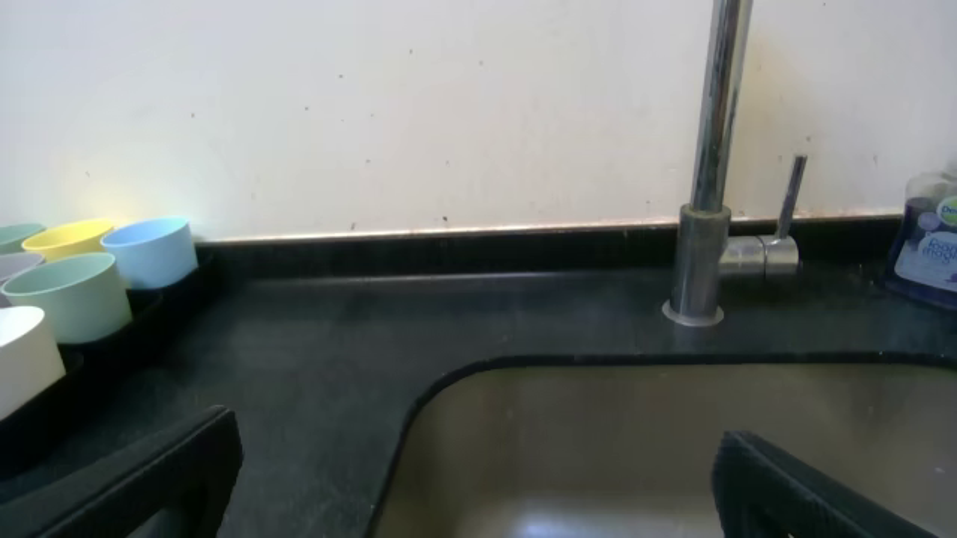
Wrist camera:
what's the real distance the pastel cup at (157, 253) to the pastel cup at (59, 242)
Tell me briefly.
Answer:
Approximately 5.7 in.
